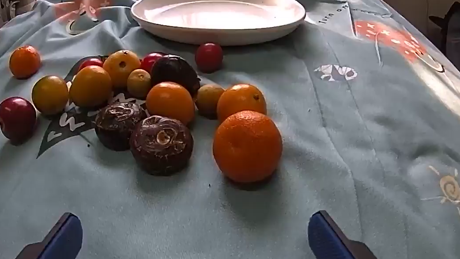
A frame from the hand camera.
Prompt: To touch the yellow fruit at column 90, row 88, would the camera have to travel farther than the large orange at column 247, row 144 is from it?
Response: Yes.

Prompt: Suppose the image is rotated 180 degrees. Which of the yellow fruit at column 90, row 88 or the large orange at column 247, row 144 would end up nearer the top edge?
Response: The large orange.

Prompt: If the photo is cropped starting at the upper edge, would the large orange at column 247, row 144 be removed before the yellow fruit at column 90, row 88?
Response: No.

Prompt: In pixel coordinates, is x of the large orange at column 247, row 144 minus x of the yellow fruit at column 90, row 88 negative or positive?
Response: Positive.

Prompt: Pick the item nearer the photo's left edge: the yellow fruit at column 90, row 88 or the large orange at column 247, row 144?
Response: The yellow fruit.

